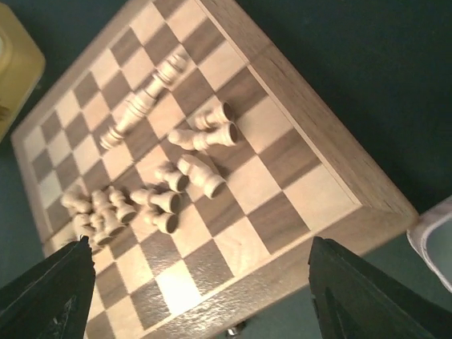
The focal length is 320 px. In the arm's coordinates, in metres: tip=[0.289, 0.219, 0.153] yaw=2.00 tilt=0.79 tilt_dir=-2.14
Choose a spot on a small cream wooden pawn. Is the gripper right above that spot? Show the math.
Small cream wooden pawn: at (201, 176)
Where the gripper would land: (291, 230)
Offset right in the picture ≈ -0.057 m
Offset up in the picture ≈ 0.036 m
Picture right, in the arm's axes = (cos(yaw), sin(yaw)) = (cos(2.00), sin(2.00)) = (-0.416, 0.909)
Picture up, in the arm's axes = (-sin(yaw), cos(yaw)) = (-0.909, -0.416)
Move = offset right · picture right + offset up · picture up = -0.057 · (-0.416, 0.909) + 0.036 · (-0.909, -0.416) = (-0.009, -0.067) m
Target = tip + move = (0.289, 0.219) + (-0.009, -0.067) = (0.280, 0.152) m
Distance to move = √((-0.009)² + (-0.067)²) = 0.068 m
Lined up (within 0.02 m)? 0.068 ≥ 0.02, so no
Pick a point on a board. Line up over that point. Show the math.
Board: at (187, 282)
Where the gripper would land: (291, 230)
Offset right in the picture ≈ -0.077 m
Offset up in the picture ≈ -0.039 m
Picture right, in the arm's axes = (cos(yaw), sin(yaw)) = (cos(2.00), sin(2.00)) = (-0.416, 0.909)
Picture up, in the arm's axes = (-sin(yaw), cos(yaw)) = (-0.909, -0.416)
Move = offset right · picture right + offset up · picture up = -0.077 · (-0.416, 0.909) + (-0.039) · (-0.909, -0.416) = (0.067, -0.054) m
Target = tip + move = (0.289, 0.219) + (0.067, -0.054) = (0.356, 0.165) m
Distance to move = √(0.067² + (-0.054)²) = 0.086 m
Lined up to begin with (within 0.02 m)? 0.086 ≥ 0.02, so no
